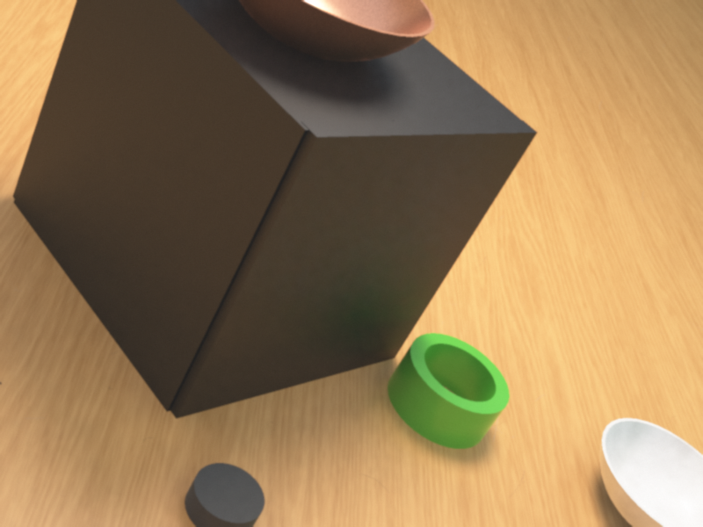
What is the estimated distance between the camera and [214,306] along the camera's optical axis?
0.742m

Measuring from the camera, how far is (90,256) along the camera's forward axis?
845 millimetres

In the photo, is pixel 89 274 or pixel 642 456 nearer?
pixel 89 274

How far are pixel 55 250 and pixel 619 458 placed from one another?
582 millimetres

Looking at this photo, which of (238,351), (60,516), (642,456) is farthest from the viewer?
(642,456)

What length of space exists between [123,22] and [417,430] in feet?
1.435

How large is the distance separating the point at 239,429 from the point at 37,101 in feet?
1.551

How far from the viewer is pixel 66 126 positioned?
2.781 ft

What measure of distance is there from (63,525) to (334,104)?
0.343m

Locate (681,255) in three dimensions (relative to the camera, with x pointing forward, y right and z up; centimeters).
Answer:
(155.8, 51.3, 1.3)

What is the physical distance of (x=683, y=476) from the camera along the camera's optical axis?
1.015 m

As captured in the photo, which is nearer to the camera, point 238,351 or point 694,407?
point 238,351

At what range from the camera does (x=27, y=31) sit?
3.901 ft

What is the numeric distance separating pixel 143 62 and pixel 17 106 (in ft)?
1.118

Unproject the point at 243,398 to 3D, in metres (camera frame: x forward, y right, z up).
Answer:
(0.845, -0.091, -0.114)

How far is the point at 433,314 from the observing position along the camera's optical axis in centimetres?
109.1

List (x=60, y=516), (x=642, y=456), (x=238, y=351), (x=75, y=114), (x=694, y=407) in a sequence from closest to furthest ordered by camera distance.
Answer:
(x=60, y=516) → (x=238, y=351) → (x=75, y=114) → (x=642, y=456) → (x=694, y=407)

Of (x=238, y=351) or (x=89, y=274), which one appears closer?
(x=238, y=351)

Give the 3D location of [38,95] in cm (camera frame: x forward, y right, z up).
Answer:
(108.6, -34.0, 18.2)

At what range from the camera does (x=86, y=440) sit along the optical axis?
73.6 cm

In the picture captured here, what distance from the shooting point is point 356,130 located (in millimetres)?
694

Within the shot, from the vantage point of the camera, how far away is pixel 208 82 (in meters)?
0.719

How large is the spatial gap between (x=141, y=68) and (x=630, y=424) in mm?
592
